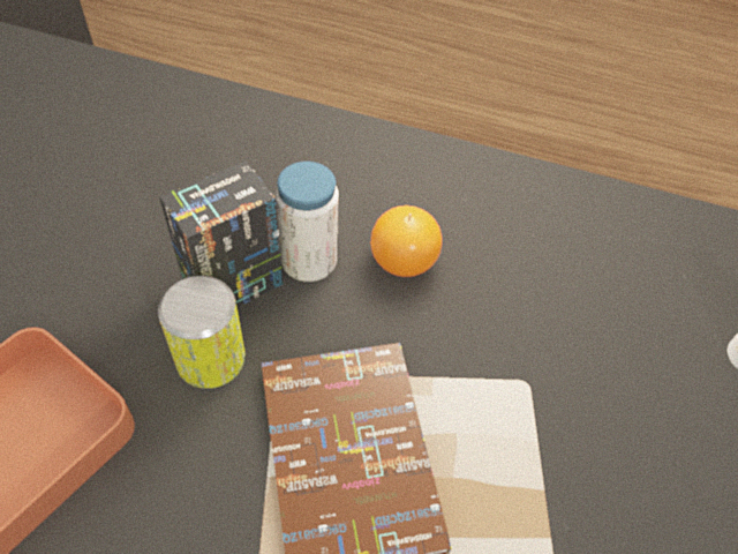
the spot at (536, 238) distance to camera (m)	0.90
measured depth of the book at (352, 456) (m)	0.70
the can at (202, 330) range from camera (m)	0.67
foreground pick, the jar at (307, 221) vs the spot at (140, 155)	jar at (307, 221)
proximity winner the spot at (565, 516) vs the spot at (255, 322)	spot at (565, 516)
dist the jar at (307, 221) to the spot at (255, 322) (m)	0.14
